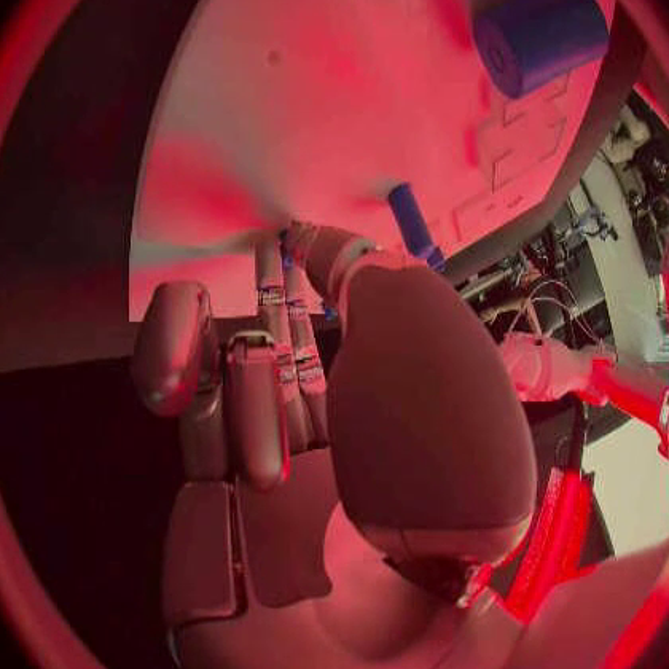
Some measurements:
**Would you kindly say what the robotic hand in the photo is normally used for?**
It is normally used for grasping and handling objects.

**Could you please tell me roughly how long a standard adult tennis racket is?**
A standard adult tennis racket is about 27 inches, or roughly 69 centimetres, long.

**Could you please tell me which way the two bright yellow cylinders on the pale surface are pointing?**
The cylinders are blue, not yellow.

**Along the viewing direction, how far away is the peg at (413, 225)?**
Maybe 4.4 inches.

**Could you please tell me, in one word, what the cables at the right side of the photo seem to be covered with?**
Plastic

